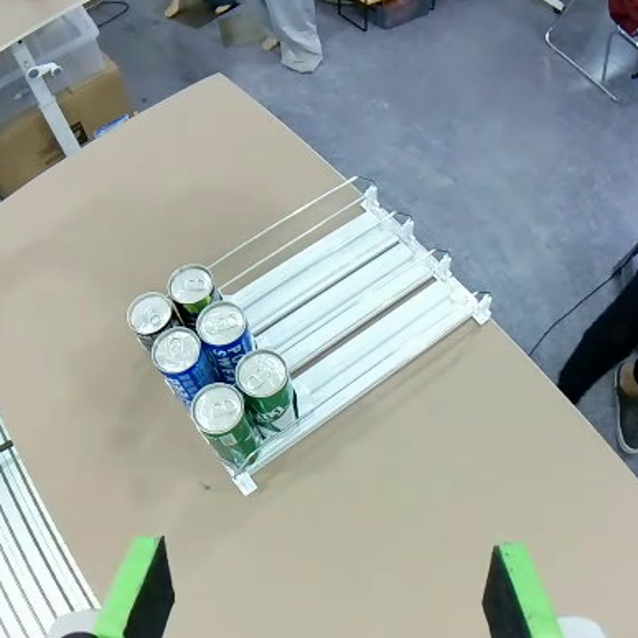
Before I do anything, I need to know how wide the green can at <218, 411> is. Answer: 4.4 centimeters.
Depth comparison between the blue-and-white can at <223, 328> and the rack at <350, 307>: which is farther? Answer: The rack.
what depth is the green can at <218, 411> at Answer: 56.0 centimeters.
